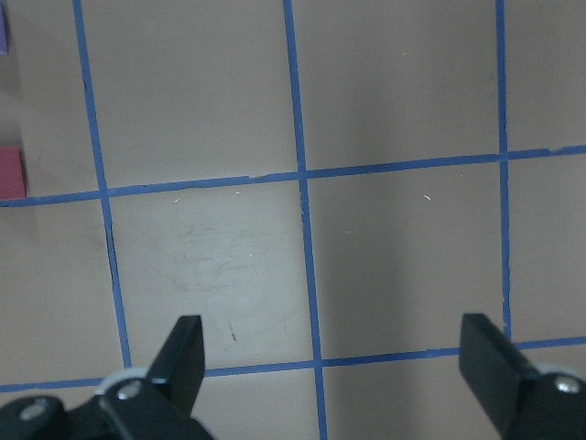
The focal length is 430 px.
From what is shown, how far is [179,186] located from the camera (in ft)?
1.685

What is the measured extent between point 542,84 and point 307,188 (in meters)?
0.301

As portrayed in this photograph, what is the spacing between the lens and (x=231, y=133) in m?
0.506

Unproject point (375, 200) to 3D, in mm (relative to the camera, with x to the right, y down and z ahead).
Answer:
(91, -22, 516)

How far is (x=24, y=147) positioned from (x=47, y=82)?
0.081m

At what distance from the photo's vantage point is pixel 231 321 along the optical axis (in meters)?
0.536

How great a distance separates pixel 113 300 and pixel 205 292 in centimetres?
11.5

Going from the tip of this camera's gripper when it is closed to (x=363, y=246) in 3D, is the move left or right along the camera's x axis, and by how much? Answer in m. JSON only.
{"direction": "right", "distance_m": 0.066}

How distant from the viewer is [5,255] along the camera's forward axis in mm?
523

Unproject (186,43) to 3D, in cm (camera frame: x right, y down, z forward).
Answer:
(-13.1, -20.1, 49.2)

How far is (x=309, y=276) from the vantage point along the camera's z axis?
0.528 meters

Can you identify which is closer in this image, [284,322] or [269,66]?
[269,66]

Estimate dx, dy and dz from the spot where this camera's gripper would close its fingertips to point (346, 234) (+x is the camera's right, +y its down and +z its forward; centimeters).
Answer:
(4.5, -2.0, 36.2)

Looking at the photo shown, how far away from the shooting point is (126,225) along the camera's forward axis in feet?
1.703

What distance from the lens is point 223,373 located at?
0.545m

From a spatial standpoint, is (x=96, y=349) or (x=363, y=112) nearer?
(x=363, y=112)

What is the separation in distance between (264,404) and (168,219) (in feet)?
0.869

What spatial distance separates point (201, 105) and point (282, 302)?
0.840 feet

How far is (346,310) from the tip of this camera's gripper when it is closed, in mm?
385

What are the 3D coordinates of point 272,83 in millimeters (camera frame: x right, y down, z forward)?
(-33, -156, 498)

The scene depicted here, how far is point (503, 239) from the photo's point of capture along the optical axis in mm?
523

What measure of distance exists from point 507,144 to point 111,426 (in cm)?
52.4

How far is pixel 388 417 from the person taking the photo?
1.816 feet

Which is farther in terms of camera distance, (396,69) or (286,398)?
(286,398)

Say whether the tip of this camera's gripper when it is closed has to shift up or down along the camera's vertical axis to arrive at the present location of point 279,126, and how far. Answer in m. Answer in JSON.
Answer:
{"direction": "up", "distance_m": 0.146}
